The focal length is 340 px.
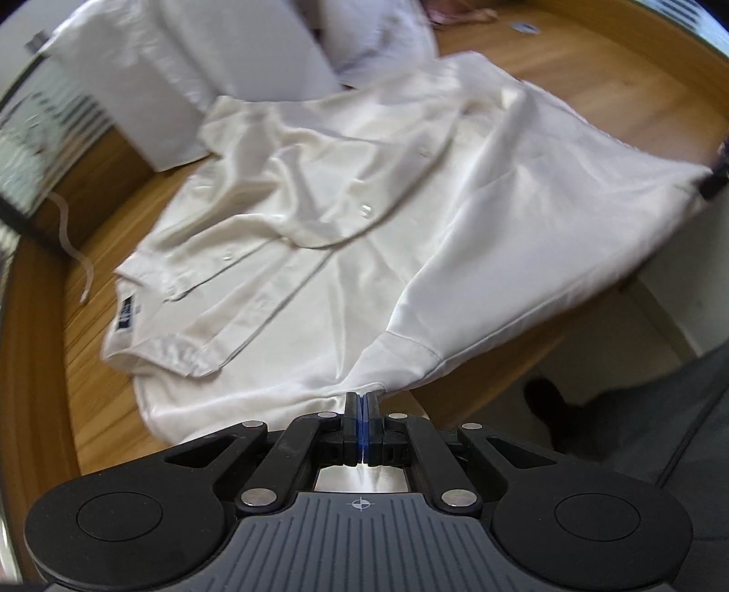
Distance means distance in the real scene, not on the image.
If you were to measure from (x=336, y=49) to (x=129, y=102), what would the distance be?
0.35 m

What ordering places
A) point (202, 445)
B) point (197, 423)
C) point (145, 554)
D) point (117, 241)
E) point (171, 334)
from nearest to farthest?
point (145, 554)
point (202, 445)
point (197, 423)
point (171, 334)
point (117, 241)

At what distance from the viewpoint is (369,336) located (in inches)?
10.68

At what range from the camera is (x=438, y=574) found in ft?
0.13

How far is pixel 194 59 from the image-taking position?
343 mm

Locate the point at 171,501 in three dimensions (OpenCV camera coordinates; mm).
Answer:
(-37, 38, 53)

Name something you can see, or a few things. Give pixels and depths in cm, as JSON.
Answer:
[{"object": "wooden table", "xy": [592, 77], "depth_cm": 36.0}, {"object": "white box", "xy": [191, 77], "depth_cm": 36.3}, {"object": "white button-up shirt", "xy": [346, 237], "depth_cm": 31.2}]

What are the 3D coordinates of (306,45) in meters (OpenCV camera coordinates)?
(-0.072, -0.380, 0.374)

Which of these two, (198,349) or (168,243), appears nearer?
(198,349)

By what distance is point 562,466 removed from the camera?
62 millimetres

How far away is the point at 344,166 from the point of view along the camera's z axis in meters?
0.36

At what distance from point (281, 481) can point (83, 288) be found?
2.010 feet

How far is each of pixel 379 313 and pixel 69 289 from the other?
0.60m

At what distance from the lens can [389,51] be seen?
0.47m

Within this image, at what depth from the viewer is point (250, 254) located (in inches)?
13.50

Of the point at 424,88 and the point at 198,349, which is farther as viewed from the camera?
the point at 424,88

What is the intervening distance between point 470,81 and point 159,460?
20.20 inches

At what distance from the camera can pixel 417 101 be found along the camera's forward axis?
37.8 cm
